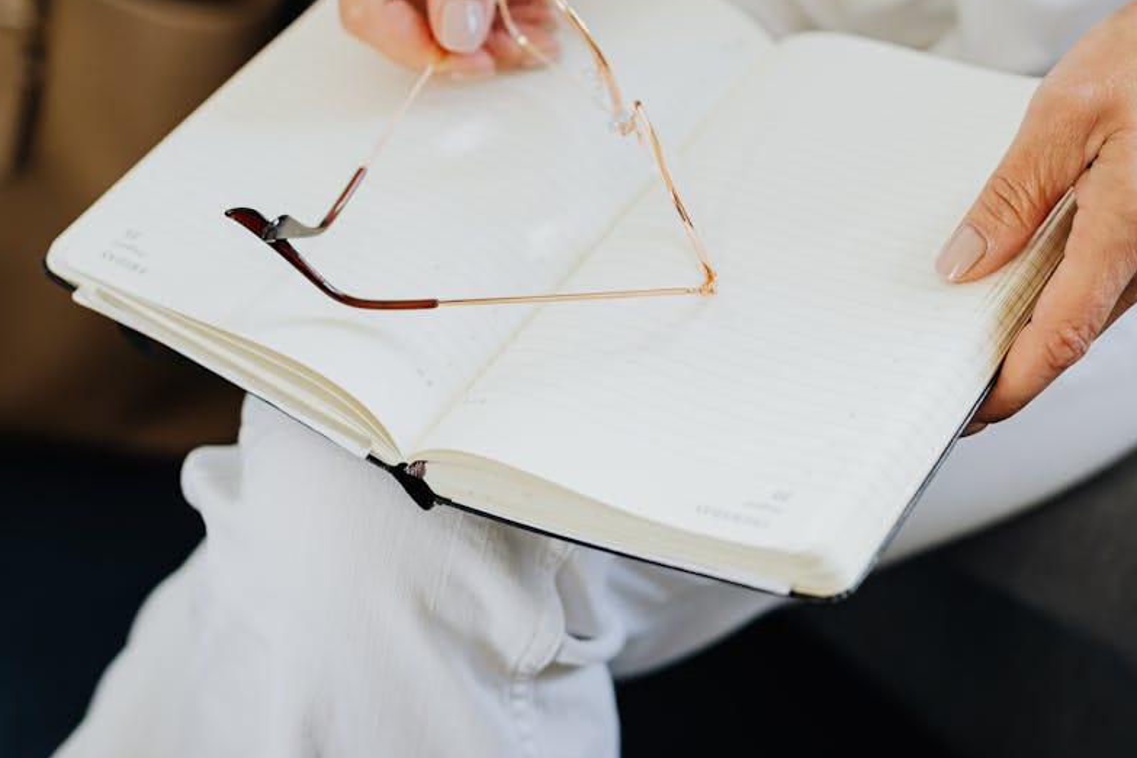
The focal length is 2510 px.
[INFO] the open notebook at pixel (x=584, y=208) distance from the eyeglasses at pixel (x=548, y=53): 7.5cm.
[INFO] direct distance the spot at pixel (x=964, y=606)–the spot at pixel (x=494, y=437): 34.1cm.
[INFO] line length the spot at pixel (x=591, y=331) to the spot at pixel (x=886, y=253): 9.0cm.
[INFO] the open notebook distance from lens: 77.7cm.
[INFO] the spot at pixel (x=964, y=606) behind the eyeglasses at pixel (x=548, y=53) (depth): 14.9cm.
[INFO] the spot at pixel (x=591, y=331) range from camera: 73.3cm.
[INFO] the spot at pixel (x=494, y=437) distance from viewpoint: 69.6cm.
